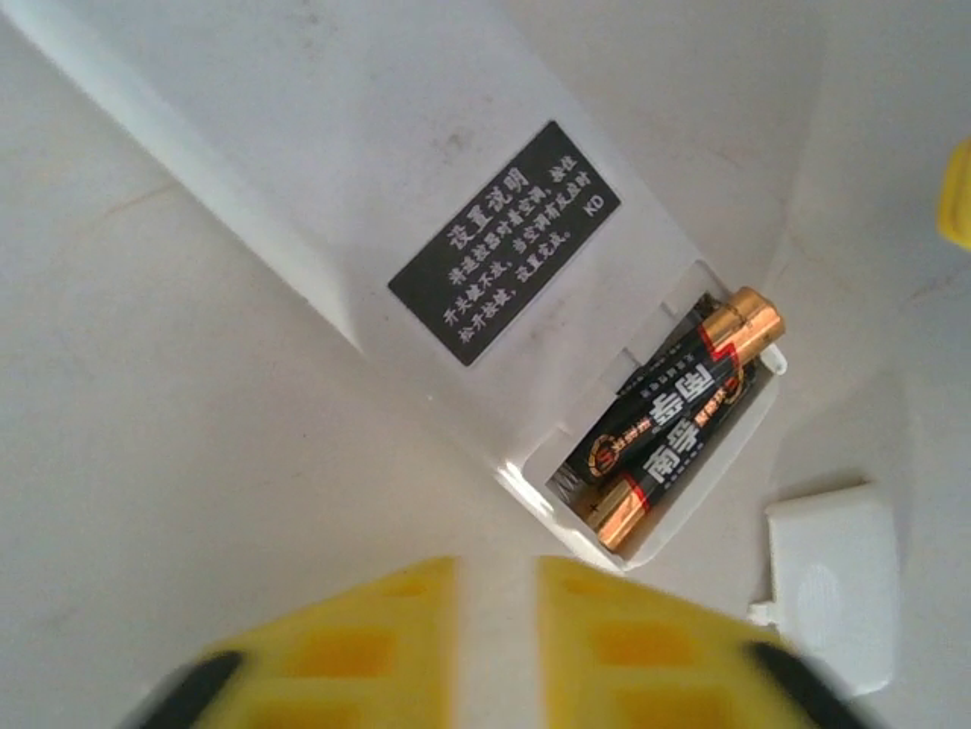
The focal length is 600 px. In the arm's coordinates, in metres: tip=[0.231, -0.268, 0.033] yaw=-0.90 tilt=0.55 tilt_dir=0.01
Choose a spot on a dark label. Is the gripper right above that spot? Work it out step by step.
Dark label: at (477, 274)
Spot straight below the gripper: (461, 550)
Offset right in the picture ≈ -0.003 m
Offset up in the picture ≈ 0.048 m
Picture right, in the arm's axes = (cos(yaw), sin(yaw)) = (cos(-0.90), sin(-0.90)) = (0.622, -0.783)
Picture up, in the arm's axes = (-sin(yaw), cos(yaw)) = (0.783, 0.622)
Move = offset right × picture right + offset up × picture up = -0.003 × (0.622, -0.783) + 0.048 × (0.783, 0.622) = (0.036, 0.032) m
New position = tip + move = (0.231, -0.268) + (0.036, 0.032) = (0.267, -0.236) m
Length of the move = √(0.036² + 0.032²) = 0.048 m
Lined up (within 0.02 m)? 0.048 ≥ 0.02, so no
